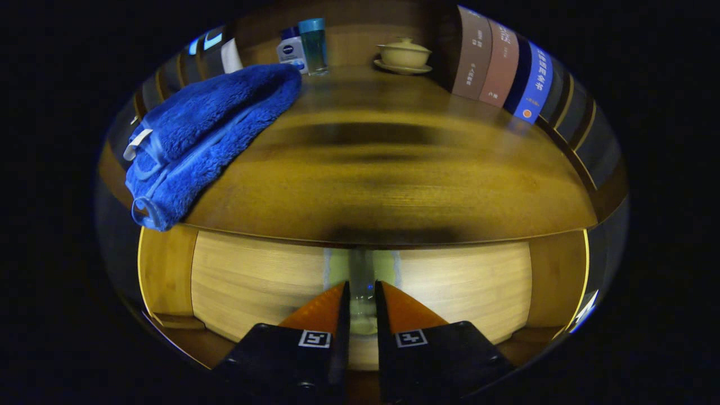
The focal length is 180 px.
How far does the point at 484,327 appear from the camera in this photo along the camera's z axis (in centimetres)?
14.2

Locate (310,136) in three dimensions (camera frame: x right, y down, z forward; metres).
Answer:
(-0.038, -0.059, 0.116)

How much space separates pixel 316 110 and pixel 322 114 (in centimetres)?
1.1

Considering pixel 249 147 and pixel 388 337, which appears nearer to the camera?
pixel 388 337

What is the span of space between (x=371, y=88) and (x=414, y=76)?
0.10m

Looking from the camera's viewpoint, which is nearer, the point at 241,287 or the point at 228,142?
the point at 228,142

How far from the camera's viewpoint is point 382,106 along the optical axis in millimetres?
136

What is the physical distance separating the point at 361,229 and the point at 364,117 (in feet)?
0.33

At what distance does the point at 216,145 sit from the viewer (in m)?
0.09

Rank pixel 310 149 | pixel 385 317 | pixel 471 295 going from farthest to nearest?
pixel 471 295 → pixel 310 149 → pixel 385 317

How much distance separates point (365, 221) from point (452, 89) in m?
0.20

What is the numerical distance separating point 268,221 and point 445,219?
0.09 m

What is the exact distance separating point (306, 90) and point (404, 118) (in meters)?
0.13

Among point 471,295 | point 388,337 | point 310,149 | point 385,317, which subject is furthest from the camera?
point 471,295

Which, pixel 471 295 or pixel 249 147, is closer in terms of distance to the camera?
pixel 249 147

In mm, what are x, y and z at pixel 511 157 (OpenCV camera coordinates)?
(121, -50, 110)

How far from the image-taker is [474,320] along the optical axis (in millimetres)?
148

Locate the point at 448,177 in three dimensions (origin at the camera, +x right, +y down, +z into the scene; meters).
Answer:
(0.049, -0.022, 0.099)

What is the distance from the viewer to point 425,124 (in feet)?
0.40

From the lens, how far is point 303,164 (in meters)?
0.10

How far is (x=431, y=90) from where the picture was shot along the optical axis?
162 mm

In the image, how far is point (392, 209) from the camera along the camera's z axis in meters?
0.09

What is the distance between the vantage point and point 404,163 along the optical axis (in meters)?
0.10
